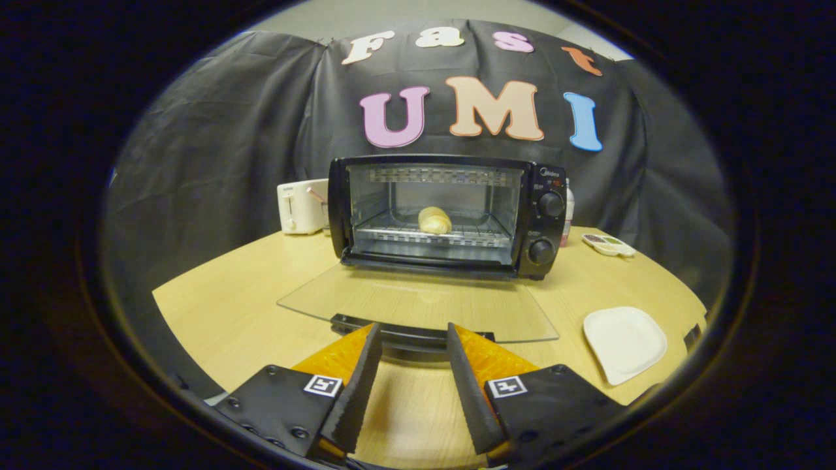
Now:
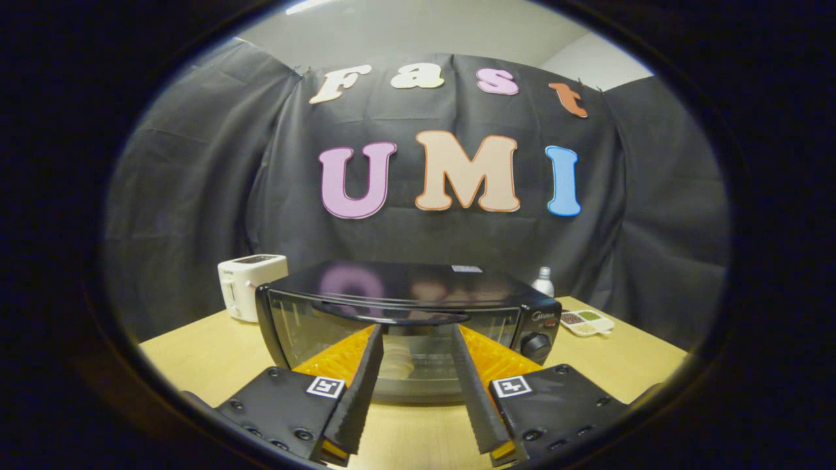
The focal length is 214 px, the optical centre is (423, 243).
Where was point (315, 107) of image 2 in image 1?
[348, 66]
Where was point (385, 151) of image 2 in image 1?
[419, 93]
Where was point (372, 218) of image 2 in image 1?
[412, 145]
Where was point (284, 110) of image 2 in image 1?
[318, 73]
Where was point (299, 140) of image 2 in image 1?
[338, 92]
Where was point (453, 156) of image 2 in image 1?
[480, 95]
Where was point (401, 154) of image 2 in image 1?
[434, 95]
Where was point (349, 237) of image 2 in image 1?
hidden
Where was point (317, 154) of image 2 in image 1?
[358, 100]
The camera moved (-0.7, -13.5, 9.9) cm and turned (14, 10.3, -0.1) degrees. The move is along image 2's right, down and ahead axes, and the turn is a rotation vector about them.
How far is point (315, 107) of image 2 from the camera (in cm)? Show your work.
Same point in image 1: (348, 66)
Lens distortion: too large to triangulate
Estimated depth ≈ 69.0 cm
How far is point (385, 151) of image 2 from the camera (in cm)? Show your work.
Same point in image 1: (419, 93)
Lens distortion: too large to triangulate
Estimated depth ≈ 67.1 cm
